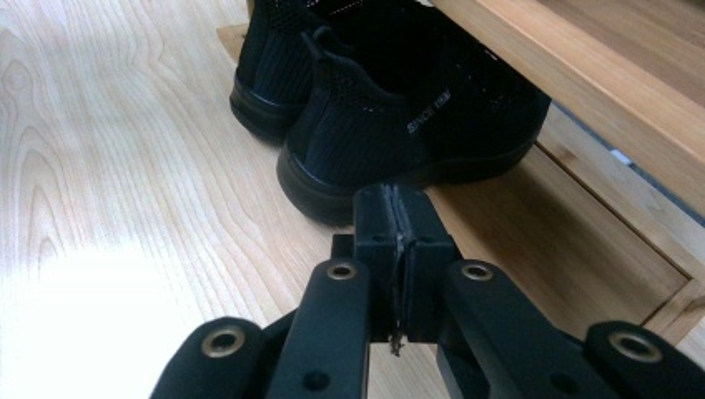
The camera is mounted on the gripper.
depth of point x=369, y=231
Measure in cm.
8.6 centimetres
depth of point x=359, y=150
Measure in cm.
22.4 centimetres
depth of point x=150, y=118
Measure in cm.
31.9 centimetres
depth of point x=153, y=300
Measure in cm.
23.1 centimetres
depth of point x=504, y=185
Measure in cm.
31.2 centimetres
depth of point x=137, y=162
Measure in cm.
29.1 centimetres
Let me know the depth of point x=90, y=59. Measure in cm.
35.5 centimetres
